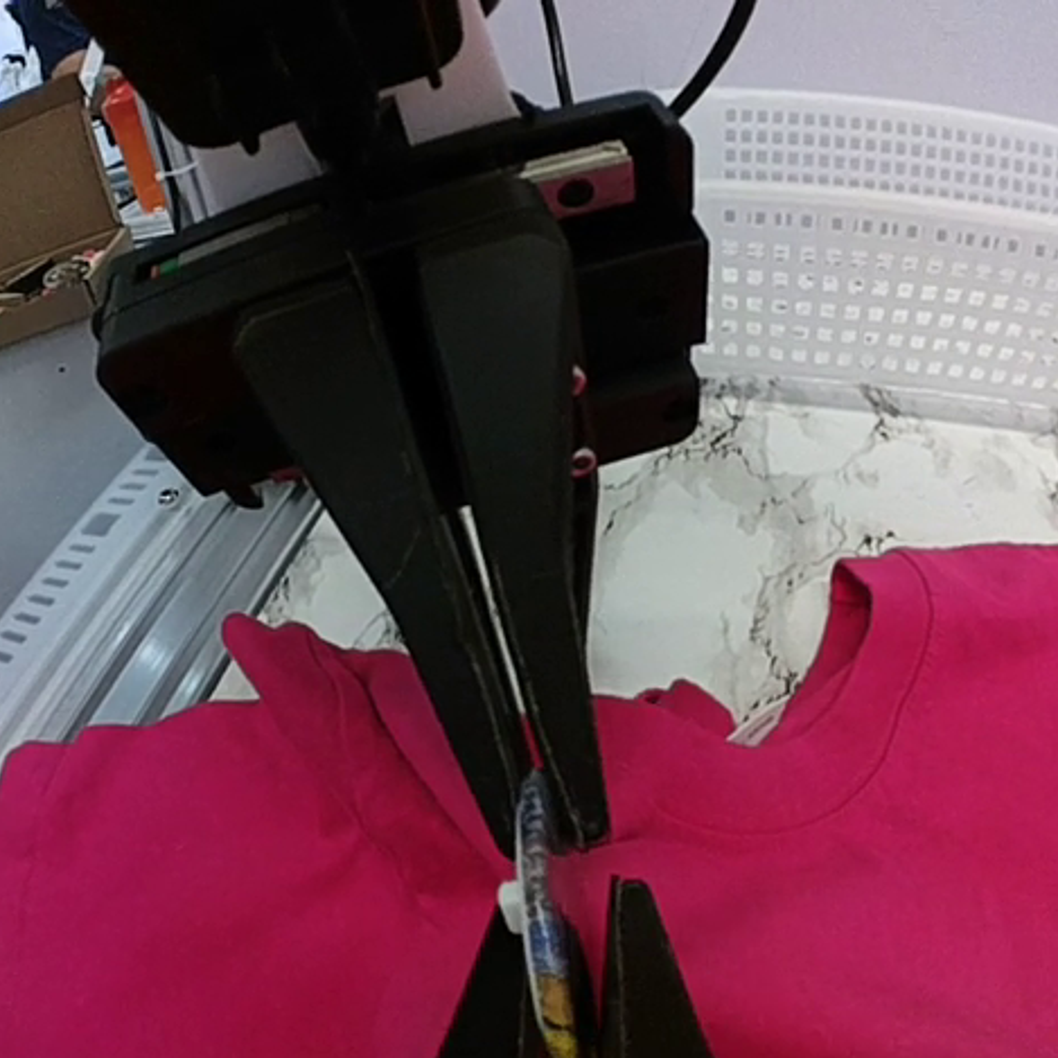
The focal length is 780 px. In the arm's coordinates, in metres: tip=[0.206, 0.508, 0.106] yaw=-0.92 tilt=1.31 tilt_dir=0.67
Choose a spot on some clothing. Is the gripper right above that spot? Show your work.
Clothing: pixel (991, 862)
Where the gripper would land: (552, 930)
Offset right in the picture ~ 0.112 m
Offset up in the picture ~ 0.034 m
Picture right, in the arm's axes = (cos(yaw), sin(yaw)) = (cos(-0.92), sin(-0.92)) = (0.606, -0.796)
Picture up, in the arm's axes = (-sin(yaw), cos(yaw)) = (0.796, 0.606)
Move = offset right * picture right + offset up * picture up = 0.112 * (0.606, -0.796) + 0.034 * (0.796, 0.606) = (0.095, -0.069) m
New position = tip + move = (0.206, 0.508) + (0.095, -0.069) = (0.301, 0.439) m
Distance to move = sqrt(0.095**2 + (-0.069)**2) = 0.117 m
Lined up (within 0.02 m)? 0.117 >= 0.02, so no
